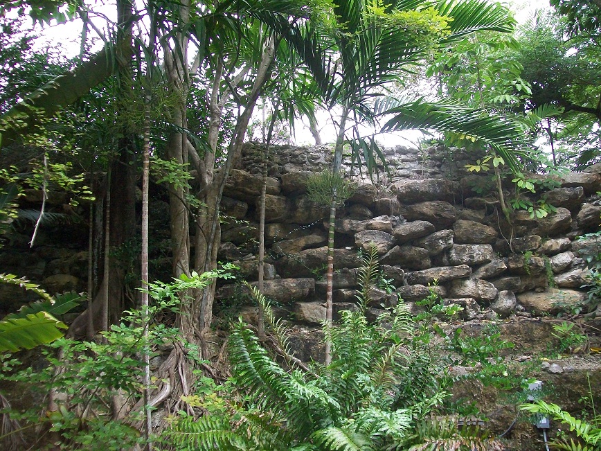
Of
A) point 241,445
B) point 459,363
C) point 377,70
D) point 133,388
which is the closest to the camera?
point 241,445

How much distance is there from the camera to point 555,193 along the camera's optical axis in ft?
18.0

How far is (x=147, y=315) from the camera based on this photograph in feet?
7.89

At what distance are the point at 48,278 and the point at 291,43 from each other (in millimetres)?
3819

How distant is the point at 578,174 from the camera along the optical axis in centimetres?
559

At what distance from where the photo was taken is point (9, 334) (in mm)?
2311

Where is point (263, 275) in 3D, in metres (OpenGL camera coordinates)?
(-0.43, -0.58, -4.84)

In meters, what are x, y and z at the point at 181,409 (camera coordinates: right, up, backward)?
(-0.93, -1.44, -3.23)

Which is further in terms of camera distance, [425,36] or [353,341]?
[425,36]

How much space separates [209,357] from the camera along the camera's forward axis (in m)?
3.90

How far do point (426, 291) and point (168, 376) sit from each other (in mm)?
3072

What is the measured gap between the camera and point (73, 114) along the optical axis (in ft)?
12.4

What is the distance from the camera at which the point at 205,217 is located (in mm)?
4340

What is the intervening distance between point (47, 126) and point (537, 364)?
14.6ft

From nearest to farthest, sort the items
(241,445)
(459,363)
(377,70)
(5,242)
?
(241,445), (459,363), (377,70), (5,242)

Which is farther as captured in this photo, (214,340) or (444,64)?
(444,64)

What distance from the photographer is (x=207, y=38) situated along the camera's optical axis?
3.55 metres

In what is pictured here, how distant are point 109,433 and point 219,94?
3799 mm

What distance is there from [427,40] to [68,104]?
9.97 ft

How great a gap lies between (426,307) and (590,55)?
4178 mm

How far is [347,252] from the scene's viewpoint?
5.22m

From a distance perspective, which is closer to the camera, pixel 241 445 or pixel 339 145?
pixel 241 445

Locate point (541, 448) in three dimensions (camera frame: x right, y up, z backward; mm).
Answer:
(1624, -1505, -2791)
